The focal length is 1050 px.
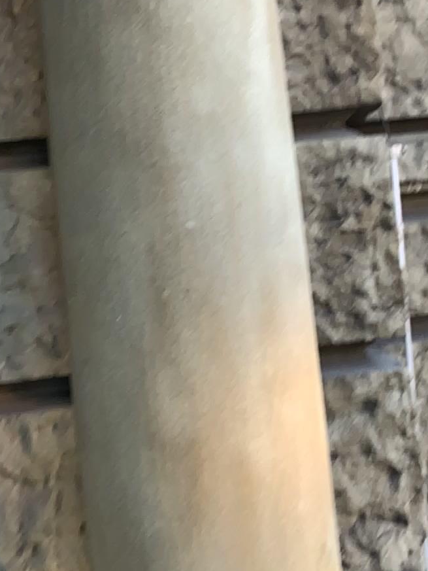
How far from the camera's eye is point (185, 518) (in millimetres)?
1595

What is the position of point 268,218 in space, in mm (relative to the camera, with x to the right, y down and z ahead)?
(86, -104, 1641)

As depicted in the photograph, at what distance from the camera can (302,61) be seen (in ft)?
7.26

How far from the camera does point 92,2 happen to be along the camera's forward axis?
5.21 ft

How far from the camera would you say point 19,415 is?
2.22 meters

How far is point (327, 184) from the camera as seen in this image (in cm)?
218

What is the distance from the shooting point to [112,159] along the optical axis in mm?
1594

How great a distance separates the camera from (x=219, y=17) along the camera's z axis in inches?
62.7

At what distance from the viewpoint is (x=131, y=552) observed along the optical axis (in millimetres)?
1638

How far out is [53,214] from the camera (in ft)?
5.53

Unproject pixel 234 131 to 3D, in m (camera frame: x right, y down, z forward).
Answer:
(0.03, -0.24, 1.60)

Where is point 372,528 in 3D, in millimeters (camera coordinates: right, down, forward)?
(343, 524, 2283)
